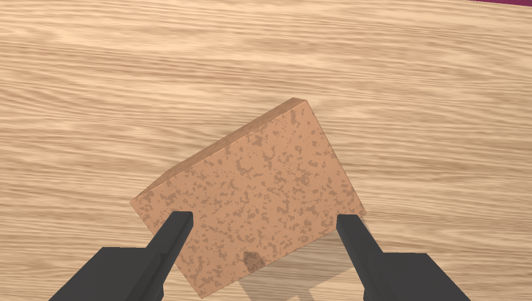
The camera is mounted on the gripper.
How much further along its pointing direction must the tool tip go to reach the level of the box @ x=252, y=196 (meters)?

approx. 0.055 meters

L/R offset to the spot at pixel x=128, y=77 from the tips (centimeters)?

left 13.6 centimeters

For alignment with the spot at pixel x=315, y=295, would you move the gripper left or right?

right

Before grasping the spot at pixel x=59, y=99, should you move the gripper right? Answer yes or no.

no

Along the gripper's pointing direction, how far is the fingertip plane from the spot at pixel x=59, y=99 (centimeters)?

approx. 14.0 centimeters

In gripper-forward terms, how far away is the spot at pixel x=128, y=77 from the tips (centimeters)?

approx. 14.2 centimeters

